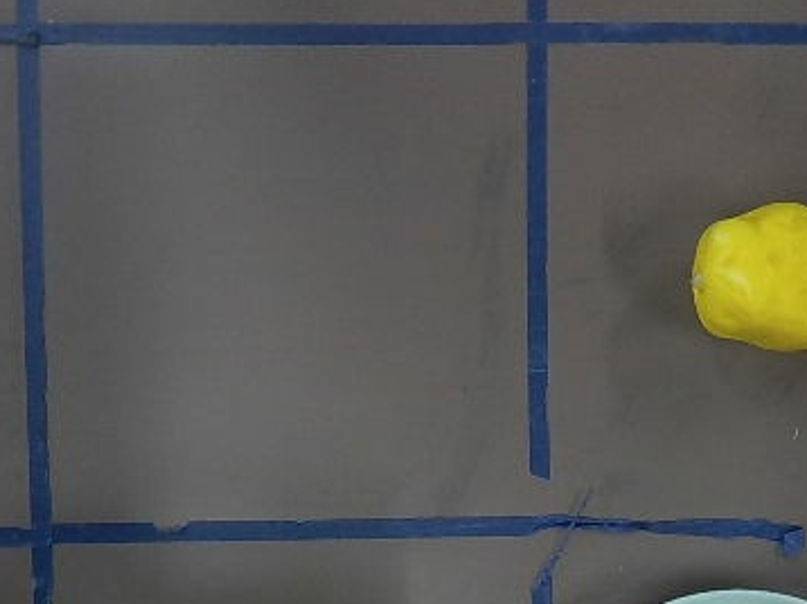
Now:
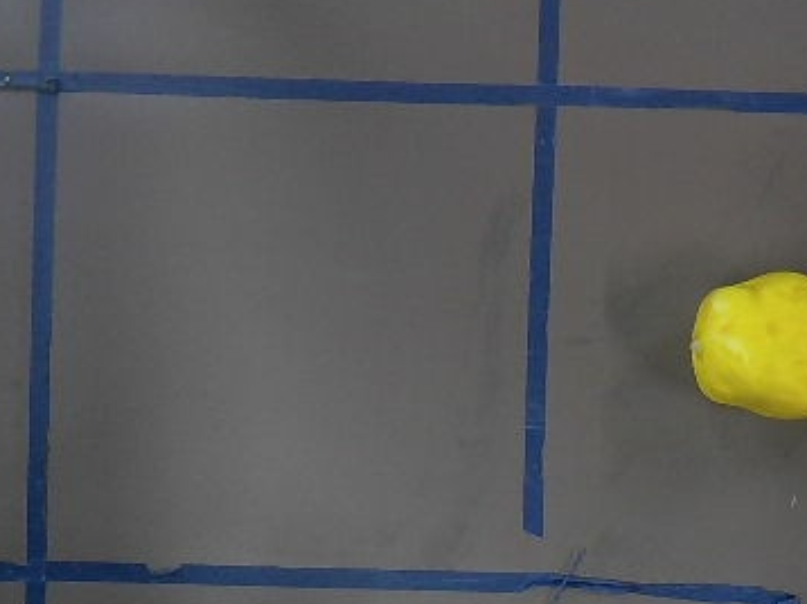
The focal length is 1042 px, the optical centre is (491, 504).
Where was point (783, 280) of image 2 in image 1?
[782, 211]
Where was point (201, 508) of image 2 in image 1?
[206, 464]
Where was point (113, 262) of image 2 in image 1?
[104, 218]
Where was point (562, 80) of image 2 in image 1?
[551, 16]
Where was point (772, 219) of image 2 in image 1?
[766, 152]
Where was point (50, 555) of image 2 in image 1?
[55, 518]
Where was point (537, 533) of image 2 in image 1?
[544, 475]
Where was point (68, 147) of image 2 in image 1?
[52, 102]
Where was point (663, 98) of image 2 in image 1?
[654, 32]
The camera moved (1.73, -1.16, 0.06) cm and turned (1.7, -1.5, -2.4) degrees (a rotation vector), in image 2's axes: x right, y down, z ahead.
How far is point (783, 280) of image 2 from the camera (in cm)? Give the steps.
In image 1: (782, 211)
Lens distortion: small
With the camera's turn undone = (782, 211) rotated by (-1.7, 1.5, 2.4) degrees = (821, 255)
Parallax in x = 821 − 783 = 38 px
Pixels from centre = 821 − 491 = 330 px
Depth = (focal length × move right − pixels from centre × move ahead) / parallax = (1042 × 1.73 − 330 × 0.06) / 38 = (1802.66 − 19.8) / 38 = 1782.86 / 38 = 46.9 cm
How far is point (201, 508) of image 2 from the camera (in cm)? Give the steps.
In image 1: (206, 464)
Lens distortion: small
With the camera's turn undone = (206, 464) rotated by (-1.7, 1.5, 2.4) degrees = (237, 484)
Parallax in x = 237 − 201 = 36 px
Pixels from centre = 237 − 491 = -254 px
Depth = (focal length × move right − pixels from centre × move ahead) / parallax = (1042 × 1.73 − (-254) × 0.06) / 36 = (1802.66 − (-15.24)) / 36 = 1817.9 / 36 = 50.5 cm
